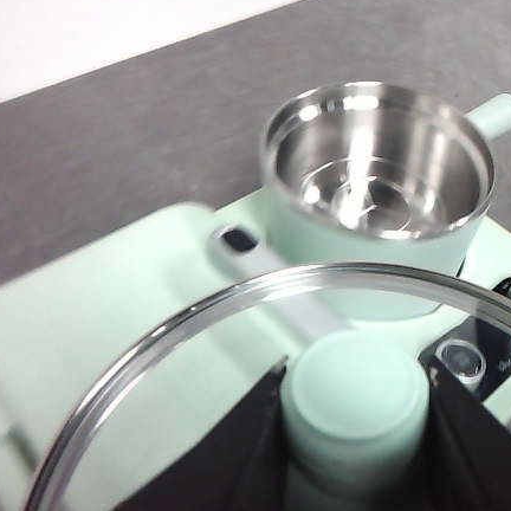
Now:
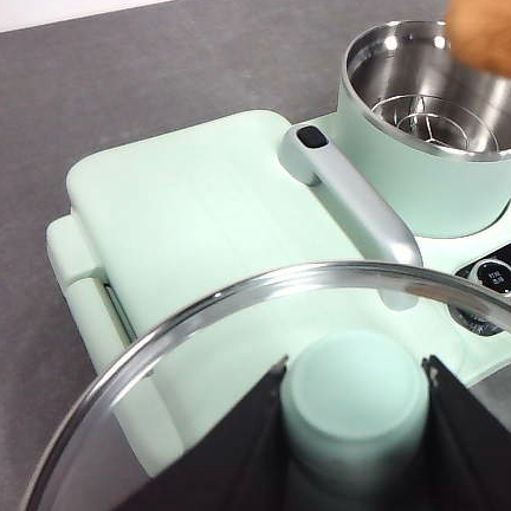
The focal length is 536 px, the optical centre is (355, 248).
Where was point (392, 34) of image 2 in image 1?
[307, 105]
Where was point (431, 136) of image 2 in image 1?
[371, 203]
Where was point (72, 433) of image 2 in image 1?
moved
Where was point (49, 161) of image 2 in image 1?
out of view
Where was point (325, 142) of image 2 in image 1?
[256, 243]
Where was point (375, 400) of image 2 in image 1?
moved
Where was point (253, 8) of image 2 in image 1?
[165, 73]
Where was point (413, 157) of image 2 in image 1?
[353, 247]
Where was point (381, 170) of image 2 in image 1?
[321, 261]
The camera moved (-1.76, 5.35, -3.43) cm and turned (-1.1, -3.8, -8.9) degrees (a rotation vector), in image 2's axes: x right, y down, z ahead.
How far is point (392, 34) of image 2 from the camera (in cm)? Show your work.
Match in image 1: (307, 105)
Lens distortion: small
With the camera's turn undone = (307, 105) rotated by (1.1, 3.8, 8.9) degrees = (366, 91)
Shift in y = 91 - 34 = 57 px
Pixels from centre = 91 - 248 = -157 px
Depth = (focal length · move down - pixels from centre · move ahead) / shift = (536 · 5.35 - (-157) · (-3.43)) / 57 = (2867.6 - 538.51) / 57 = 2329.09 / 57 = 40.9 cm
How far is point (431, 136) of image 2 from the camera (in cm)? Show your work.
Match in image 1: (371, 203)
Lens distortion: small
With the camera's turn undone = (371, 203) rotated by (1.1, 3.8, 8.9) degrees = (414, 198)
Shift in y = 198 - 136 = 62 px
Pixels from centre = 198 - 248 = -50 px
Depth = (focal length · move down - pixels from centre · move ahead) / shift = (536 · 5.35 - (-50) · (-3.43)) / 62 = (2867.6 - 171.5) / 62 = 2696.1 / 62 = 43.5 cm
